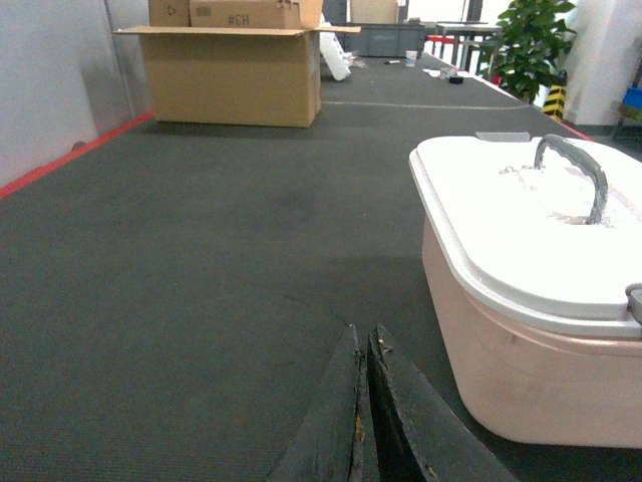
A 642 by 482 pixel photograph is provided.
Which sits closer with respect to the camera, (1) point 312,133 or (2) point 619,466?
(2) point 619,466

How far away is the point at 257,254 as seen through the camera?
0.564 m

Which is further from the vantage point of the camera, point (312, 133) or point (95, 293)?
point (312, 133)

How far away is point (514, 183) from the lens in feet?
1.227

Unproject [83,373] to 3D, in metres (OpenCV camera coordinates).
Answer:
(-0.230, 0.117, 0.379)

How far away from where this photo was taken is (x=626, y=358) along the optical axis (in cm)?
24.0

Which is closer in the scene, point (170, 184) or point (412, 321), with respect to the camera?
point (412, 321)

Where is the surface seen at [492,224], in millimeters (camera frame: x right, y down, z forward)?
(122, -19, 300)

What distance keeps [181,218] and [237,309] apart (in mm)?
270

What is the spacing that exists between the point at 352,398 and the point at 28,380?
0.419 meters

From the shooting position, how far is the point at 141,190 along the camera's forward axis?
75.9cm

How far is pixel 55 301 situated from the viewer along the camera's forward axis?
1.540 feet

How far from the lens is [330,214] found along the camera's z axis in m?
0.676

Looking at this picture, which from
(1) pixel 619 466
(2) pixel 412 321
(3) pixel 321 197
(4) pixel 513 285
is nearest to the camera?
(4) pixel 513 285

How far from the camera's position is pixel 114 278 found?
0.512 metres

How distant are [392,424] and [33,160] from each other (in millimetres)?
1050

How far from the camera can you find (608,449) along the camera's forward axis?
320mm

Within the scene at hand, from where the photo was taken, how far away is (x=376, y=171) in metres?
0.859

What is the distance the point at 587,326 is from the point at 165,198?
68.2cm

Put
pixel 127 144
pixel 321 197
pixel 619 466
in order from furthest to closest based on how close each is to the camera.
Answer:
1. pixel 127 144
2. pixel 321 197
3. pixel 619 466

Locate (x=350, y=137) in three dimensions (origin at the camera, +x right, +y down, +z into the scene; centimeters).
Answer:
(5.9, -30.1, 108.1)

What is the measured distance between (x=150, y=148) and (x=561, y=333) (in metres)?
0.984

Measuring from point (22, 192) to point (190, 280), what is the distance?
47.7 cm
